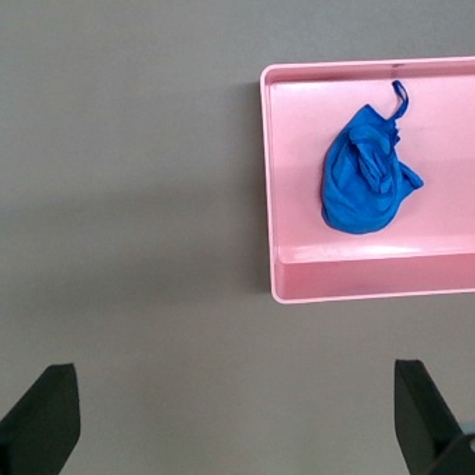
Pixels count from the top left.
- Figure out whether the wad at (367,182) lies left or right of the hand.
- right
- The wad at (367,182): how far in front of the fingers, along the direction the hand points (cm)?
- 42.3 cm
